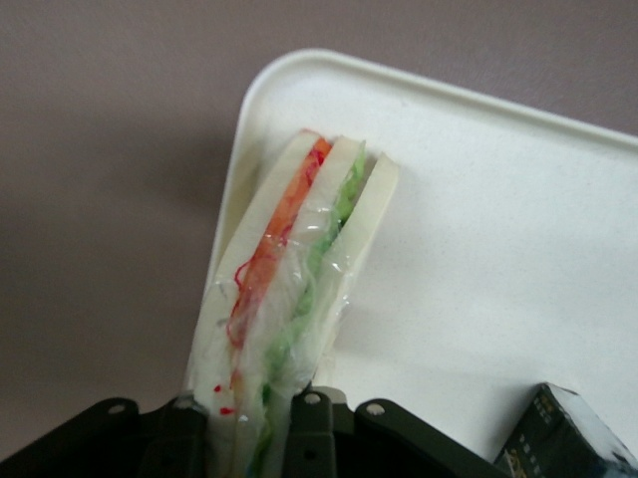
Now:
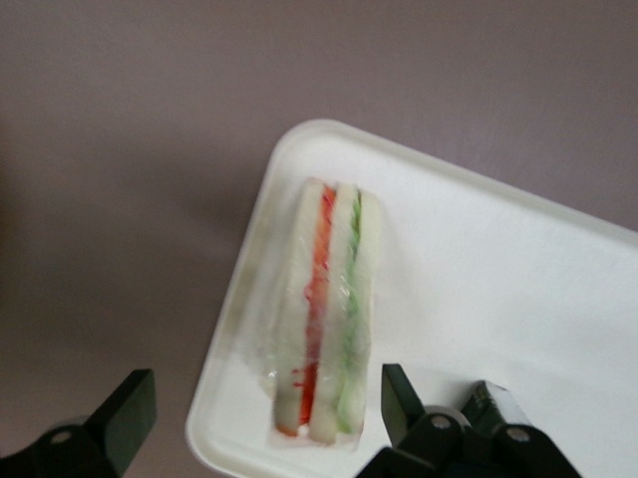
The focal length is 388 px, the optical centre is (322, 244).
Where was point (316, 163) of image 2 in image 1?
[303, 114]
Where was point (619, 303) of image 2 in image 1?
out of view
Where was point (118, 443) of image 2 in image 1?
on the gripper
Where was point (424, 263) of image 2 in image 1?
[459, 238]
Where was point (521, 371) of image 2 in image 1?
[596, 369]
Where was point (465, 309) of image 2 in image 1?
[517, 294]
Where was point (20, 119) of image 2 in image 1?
out of view
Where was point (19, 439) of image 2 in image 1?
out of view
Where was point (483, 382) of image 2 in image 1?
[547, 387]
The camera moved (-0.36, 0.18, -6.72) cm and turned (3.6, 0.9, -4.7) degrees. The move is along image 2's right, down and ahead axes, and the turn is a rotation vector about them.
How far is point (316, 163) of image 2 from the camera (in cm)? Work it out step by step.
In image 1: (303, 114)
Lens distortion: small
Without the rotation = (303, 114) rotated by (-3.6, -0.9, 4.7) degrees = (307, 139)
Parallax in y = 139 − 163 = -24 px
Pixels from centre = 139 − 244 = -105 px
Depth = (focal length × move down − pixels from centre × move ahead) ÷ parallax = (388 × 0.18 − (-105) × (-6.72)) ÷ (-24) = (69.84 − 705.6) ÷ (-24) = -635.76 ÷ (-24) = 26.5 cm
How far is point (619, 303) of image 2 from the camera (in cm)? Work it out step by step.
In image 1: out of view, so can't triangulate
Estimated depth ≈ 25.7 cm
